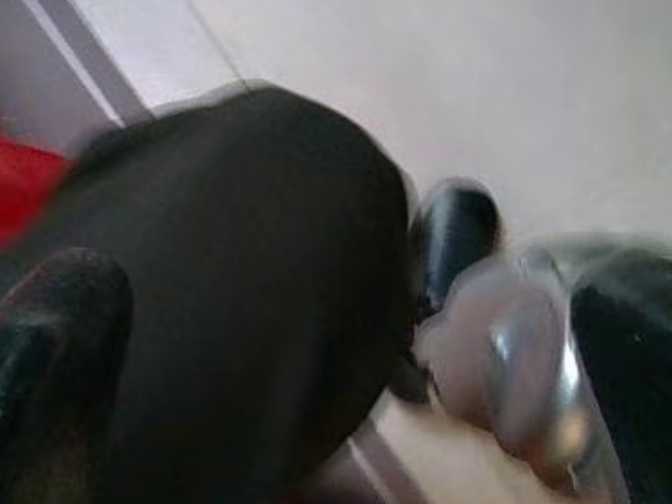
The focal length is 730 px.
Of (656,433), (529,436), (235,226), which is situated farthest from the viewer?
(529,436)

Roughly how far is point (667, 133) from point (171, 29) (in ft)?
1.492

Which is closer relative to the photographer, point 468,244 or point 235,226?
point 235,226

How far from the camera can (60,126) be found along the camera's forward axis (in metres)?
0.661

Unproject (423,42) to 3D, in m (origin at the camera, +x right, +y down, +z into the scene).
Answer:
(0.078, -0.187, 0.654)

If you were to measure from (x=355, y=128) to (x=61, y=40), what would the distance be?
1.629 feet

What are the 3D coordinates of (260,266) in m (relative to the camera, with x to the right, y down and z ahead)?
(-0.018, 0.003, 0.177)

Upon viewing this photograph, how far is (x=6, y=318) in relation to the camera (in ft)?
0.250

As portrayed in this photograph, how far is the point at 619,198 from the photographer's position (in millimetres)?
666

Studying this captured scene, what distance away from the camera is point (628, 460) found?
0.088m

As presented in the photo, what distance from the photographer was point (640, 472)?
3.35 inches

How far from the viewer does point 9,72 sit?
0.654 metres

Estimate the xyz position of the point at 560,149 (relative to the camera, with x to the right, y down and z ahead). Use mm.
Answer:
(201, -92, 662)

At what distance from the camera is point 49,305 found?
8.0 cm

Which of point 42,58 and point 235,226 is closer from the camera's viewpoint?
point 235,226

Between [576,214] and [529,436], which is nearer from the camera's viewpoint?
[529,436]

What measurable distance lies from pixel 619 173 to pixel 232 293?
0.577 meters

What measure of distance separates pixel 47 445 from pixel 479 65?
2.084 feet

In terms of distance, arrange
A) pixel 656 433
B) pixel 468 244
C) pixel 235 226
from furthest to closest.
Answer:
pixel 468 244
pixel 235 226
pixel 656 433

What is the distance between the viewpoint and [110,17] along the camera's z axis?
65.2cm

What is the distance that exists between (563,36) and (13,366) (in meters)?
0.662

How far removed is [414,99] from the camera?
0.658 metres

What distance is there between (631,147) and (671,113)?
0.150 ft
